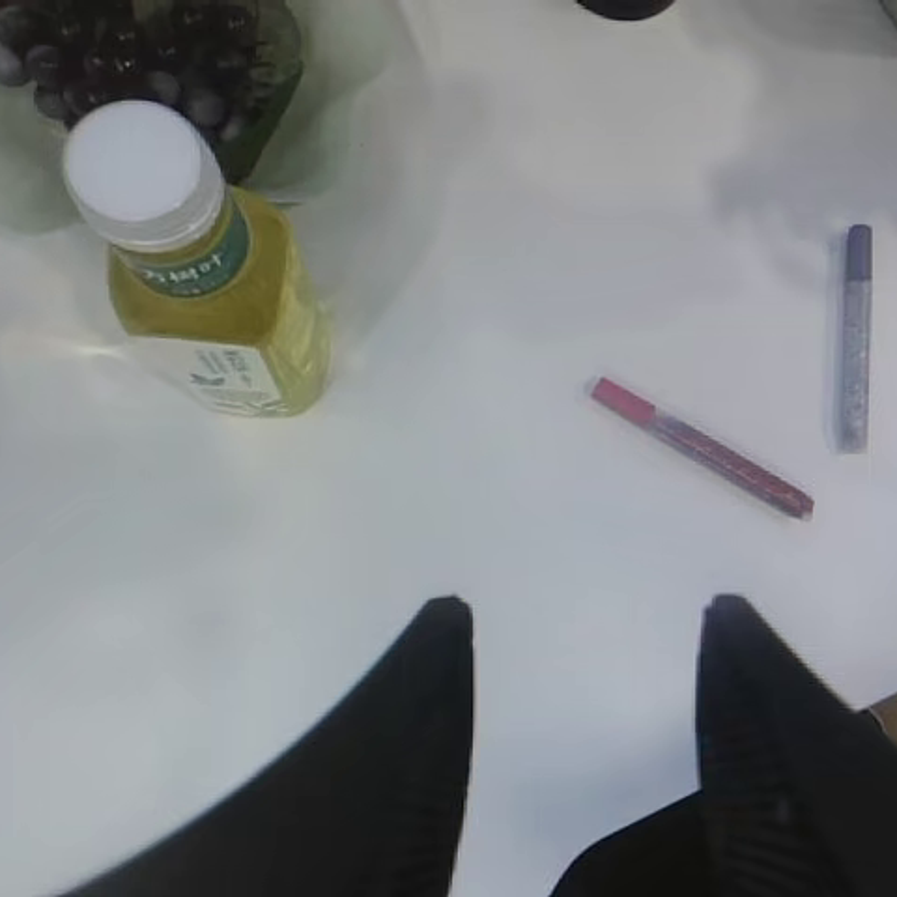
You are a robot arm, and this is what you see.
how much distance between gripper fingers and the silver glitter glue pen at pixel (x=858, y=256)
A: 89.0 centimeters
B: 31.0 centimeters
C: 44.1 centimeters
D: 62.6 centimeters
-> C: 44.1 centimeters
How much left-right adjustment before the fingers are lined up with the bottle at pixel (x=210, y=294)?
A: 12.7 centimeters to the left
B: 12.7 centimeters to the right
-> A: 12.7 centimeters to the left
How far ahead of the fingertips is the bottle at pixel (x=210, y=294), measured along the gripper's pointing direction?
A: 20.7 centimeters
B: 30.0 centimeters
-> A: 20.7 centimeters
